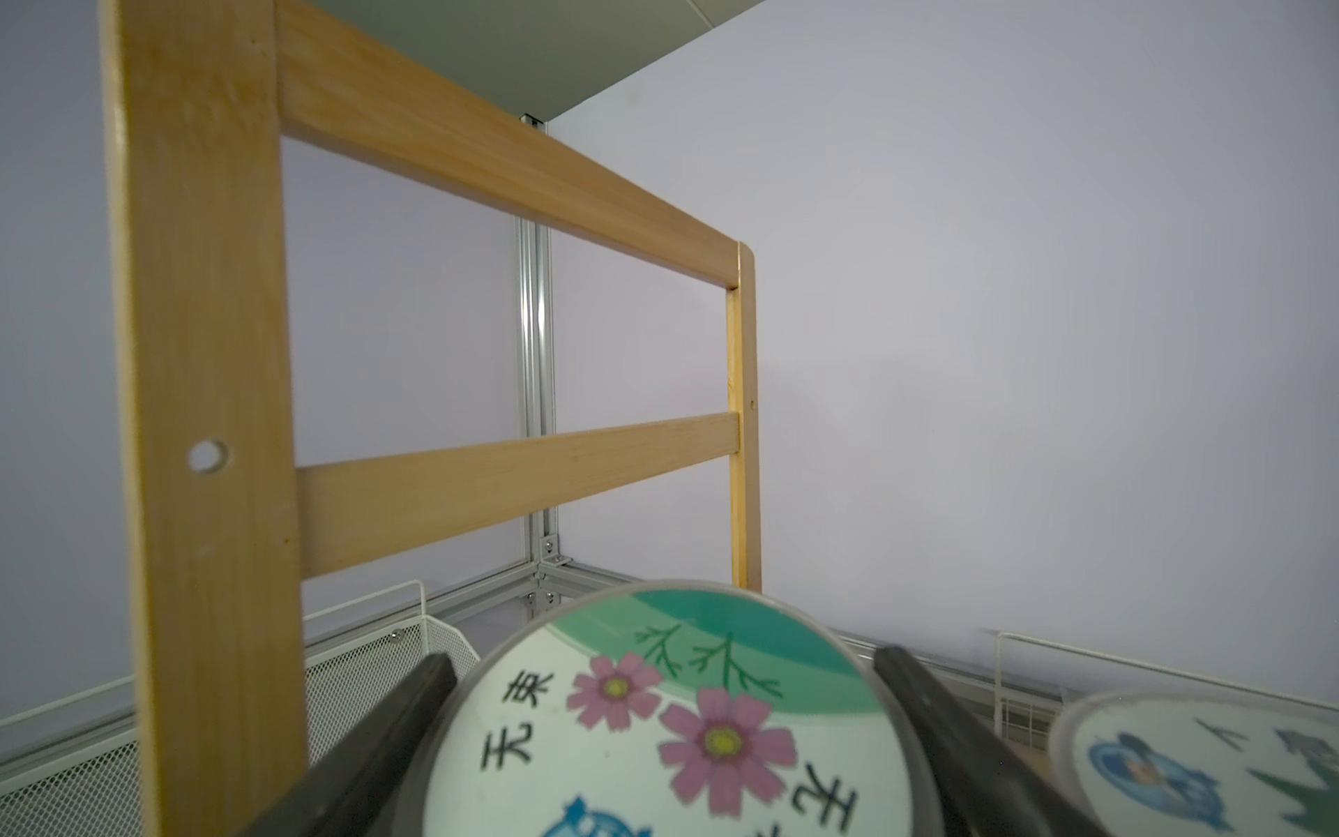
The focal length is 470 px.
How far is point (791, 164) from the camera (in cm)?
42.2
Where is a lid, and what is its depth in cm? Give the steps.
Pixel: (671, 710)
Edges: (442, 710), (900, 710)
Size in the image = 900 - 442 = 458 px
Actual size: about 8.0 cm
Depth = focal length * actual size / size in the image = 470 * 8.0 / 458 = 8.2 cm
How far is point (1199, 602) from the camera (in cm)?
29.0
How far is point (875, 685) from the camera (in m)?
0.084
